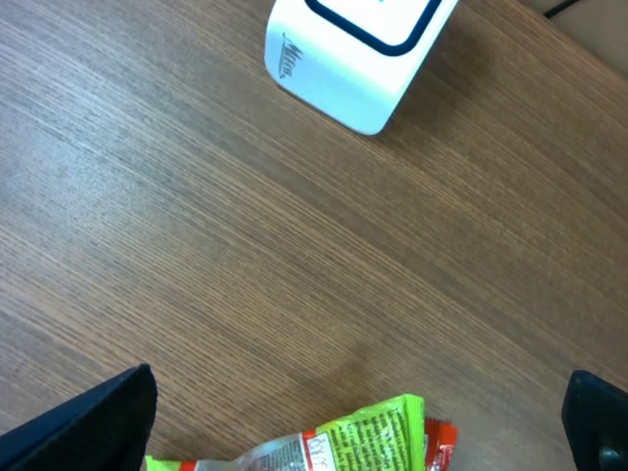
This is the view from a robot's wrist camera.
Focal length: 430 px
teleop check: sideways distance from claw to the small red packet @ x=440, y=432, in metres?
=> 0.052 right
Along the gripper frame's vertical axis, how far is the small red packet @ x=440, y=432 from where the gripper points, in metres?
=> 0.163 down
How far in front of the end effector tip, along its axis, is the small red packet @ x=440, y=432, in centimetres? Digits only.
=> 12.7
